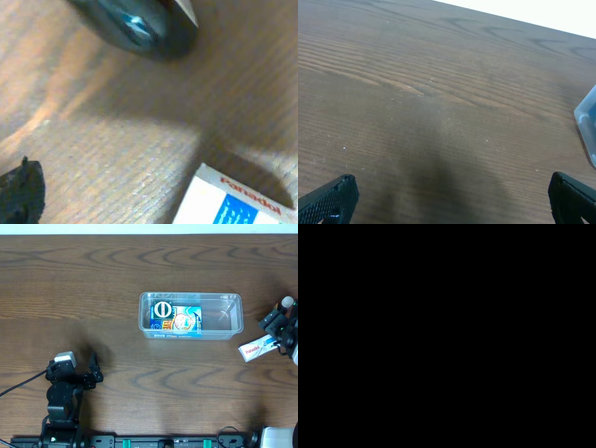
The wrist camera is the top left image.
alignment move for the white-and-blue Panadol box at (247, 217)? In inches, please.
right by 1.0 in, then down by 1.1 in

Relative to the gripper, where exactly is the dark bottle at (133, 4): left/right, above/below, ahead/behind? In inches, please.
left by 0.6 in, then up by 2.1 in, then forward by 0.6 in

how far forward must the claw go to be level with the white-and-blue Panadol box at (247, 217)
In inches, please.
0.5 in

